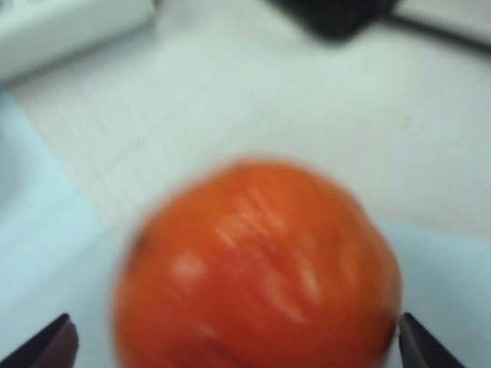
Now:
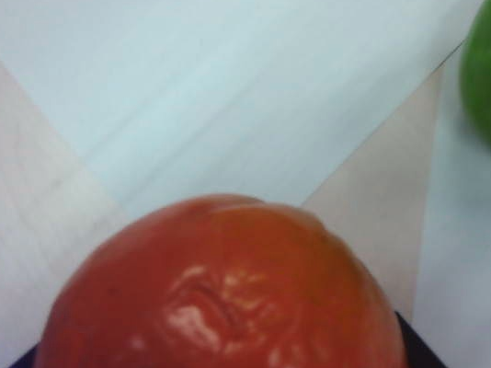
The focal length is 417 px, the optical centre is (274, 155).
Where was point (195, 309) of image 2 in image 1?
moved
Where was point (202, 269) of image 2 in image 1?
moved
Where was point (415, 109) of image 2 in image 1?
out of view
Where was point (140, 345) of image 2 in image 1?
moved
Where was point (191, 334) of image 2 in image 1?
moved
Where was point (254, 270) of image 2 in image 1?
moved
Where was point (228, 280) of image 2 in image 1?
moved
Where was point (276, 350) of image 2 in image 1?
moved
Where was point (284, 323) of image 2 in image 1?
moved
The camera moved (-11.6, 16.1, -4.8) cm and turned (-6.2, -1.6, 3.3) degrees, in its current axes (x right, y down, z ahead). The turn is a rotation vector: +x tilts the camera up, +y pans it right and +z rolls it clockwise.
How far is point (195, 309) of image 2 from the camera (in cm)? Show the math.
In image 1: it moved, so can't triangulate
Depth ≈ 6.8 cm
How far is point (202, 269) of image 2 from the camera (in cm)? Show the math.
In image 1: it moved, so can't triangulate
Depth ≈ 7.2 cm
